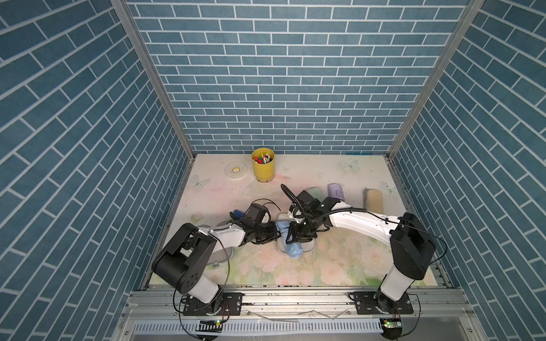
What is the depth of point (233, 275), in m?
0.815
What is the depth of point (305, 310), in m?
0.745
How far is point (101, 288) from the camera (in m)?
0.644
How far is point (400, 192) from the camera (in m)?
1.095
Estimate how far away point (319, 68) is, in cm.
88.5
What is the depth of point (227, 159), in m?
1.222
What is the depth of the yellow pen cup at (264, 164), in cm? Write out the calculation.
True size ≈ 10.6 cm
Endpoints: (252, 164), (275, 164)
Size in the image = 275 - 252 = 23 px
Focal length ≈ 210 px
Distance = focal length × true size / size in the image = 210 × 10.6 / 23 = 96.8 cm
